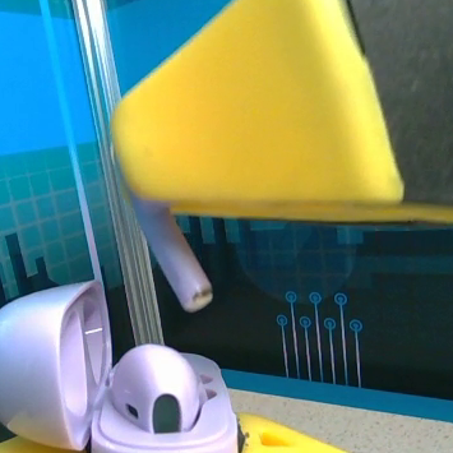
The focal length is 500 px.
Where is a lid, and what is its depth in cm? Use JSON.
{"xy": [46, 354], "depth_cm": 6.7}
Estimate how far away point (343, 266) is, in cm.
68.6
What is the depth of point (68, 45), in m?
0.768
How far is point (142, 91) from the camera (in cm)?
7.1
